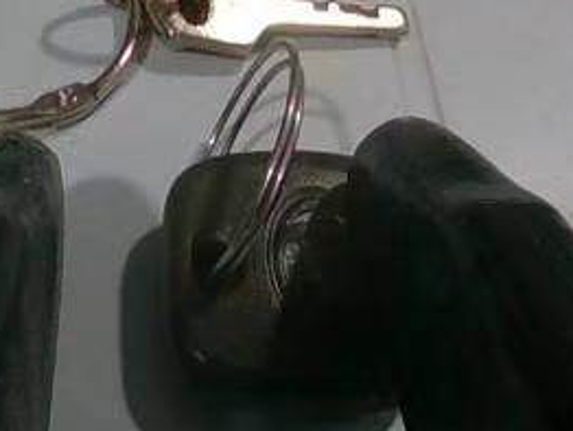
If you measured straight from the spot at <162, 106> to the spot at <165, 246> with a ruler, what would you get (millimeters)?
25 millimeters
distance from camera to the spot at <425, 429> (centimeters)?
9.6 centimeters
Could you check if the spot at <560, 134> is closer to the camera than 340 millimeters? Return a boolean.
True
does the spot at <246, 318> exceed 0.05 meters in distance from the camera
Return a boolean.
True
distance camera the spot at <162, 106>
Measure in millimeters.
130 millimeters
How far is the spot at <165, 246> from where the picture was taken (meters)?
0.116 meters
